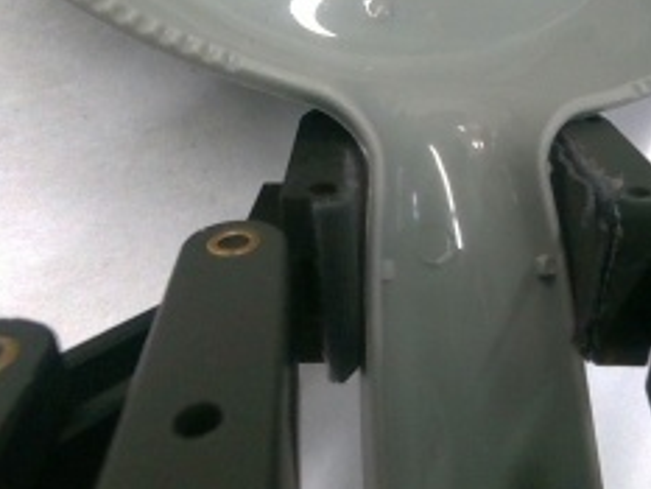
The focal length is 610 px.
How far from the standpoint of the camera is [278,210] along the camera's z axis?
0.089 meters

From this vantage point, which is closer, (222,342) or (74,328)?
(222,342)

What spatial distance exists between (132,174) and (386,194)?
0.165 feet

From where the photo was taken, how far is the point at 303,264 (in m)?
0.082

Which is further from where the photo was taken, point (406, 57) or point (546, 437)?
point (406, 57)

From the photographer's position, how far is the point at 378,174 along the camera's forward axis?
0.291 ft

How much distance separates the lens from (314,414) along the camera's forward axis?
11.4cm

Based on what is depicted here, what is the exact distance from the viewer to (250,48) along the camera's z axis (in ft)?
0.306

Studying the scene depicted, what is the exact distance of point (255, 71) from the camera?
0.289 ft

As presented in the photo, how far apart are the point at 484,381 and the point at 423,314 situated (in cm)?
1.2

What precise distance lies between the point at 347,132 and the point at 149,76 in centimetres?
4.4

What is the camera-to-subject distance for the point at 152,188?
4.51 inches

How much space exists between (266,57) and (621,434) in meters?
0.105

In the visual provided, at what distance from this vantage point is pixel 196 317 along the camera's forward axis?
67mm

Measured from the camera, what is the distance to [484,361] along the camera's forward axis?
0.081 metres

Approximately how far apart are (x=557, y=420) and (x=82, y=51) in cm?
10.1

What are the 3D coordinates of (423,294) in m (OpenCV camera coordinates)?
(0.014, 0.007, 0.085)

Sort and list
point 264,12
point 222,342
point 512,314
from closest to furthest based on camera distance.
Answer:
point 222,342 → point 512,314 → point 264,12

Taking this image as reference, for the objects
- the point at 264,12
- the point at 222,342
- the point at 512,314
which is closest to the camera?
the point at 222,342

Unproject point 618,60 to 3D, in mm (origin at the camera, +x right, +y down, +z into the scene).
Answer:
(53, -33, 102)

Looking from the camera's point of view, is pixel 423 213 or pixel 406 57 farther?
pixel 406 57

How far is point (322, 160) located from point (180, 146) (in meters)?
0.039

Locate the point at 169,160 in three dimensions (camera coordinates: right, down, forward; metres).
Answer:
(-0.028, -0.016, 0.115)
